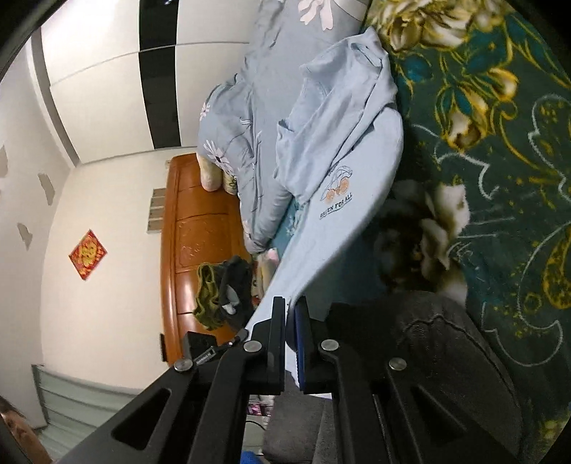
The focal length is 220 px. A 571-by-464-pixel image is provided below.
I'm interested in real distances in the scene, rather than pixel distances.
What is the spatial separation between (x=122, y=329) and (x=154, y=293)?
39.1 cm

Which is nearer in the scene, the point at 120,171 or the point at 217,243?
the point at 217,243

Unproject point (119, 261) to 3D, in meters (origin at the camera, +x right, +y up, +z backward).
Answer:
(-1.281, -0.201, -1.344)

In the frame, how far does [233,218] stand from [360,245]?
1.29 meters

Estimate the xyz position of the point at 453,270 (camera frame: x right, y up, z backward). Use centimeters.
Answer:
(15.8, -3.3, -16.2)

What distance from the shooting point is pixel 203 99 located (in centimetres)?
151.2

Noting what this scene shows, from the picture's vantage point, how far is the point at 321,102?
33.4 centimetres

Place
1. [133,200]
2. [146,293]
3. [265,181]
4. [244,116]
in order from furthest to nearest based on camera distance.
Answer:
[133,200] → [146,293] → [244,116] → [265,181]

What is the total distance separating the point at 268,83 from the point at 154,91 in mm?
1347

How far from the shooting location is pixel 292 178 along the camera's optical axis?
1.381ft

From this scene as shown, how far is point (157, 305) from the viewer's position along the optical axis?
1.29 meters

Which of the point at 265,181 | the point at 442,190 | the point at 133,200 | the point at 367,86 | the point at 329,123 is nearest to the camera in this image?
the point at 442,190

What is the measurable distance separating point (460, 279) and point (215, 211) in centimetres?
150.5

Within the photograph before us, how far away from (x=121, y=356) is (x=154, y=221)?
3.558 feet

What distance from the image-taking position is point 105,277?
1.25m

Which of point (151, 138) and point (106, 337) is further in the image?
point (151, 138)

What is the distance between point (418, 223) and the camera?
0.674 feet

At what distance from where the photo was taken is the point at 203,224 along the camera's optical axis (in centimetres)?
143.8

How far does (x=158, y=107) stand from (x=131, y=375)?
2094mm

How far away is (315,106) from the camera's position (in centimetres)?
35.0

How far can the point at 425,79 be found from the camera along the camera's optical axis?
0.15 m

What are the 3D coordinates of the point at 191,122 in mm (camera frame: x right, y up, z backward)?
(-838, 995, -1694)

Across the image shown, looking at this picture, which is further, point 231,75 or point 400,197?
point 231,75
